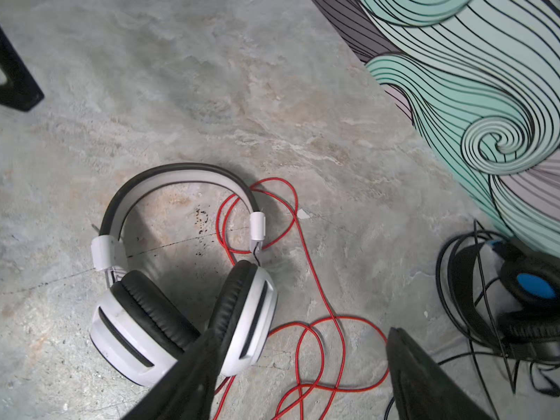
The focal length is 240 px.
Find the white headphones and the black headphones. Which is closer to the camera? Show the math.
White headphones: at (143, 333), depth ≈ 18.1 cm
Black headphones: at (544, 331), depth ≈ 34.3 cm
Depths: 18.1 < 34.3
Closer: white headphones
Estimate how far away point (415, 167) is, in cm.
45.8
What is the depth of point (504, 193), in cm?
45.8
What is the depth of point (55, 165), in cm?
27.4
